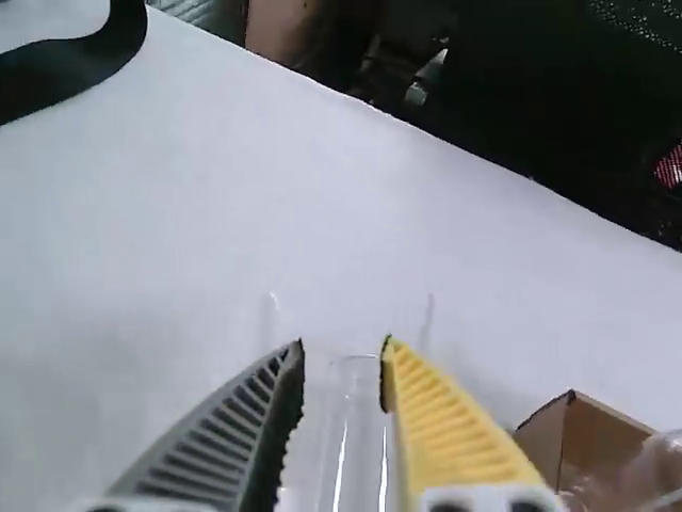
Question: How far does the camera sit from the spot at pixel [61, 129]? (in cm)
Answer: The camera is 32.9 centimeters from the spot at pixel [61, 129].

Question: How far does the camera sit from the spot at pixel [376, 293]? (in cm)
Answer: The camera is 31.2 centimeters from the spot at pixel [376, 293].

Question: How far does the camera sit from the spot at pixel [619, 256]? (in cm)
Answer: The camera is 40.4 centimeters from the spot at pixel [619, 256].

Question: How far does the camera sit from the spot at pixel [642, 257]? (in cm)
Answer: The camera is 41.1 centimeters from the spot at pixel [642, 257].

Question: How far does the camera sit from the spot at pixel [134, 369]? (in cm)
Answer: The camera is 24.0 centimeters from the spot at pixel [134, 369].

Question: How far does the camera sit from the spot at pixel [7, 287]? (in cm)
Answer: The camera is 24.8 centimeters from the spot at pixel [7, 287].

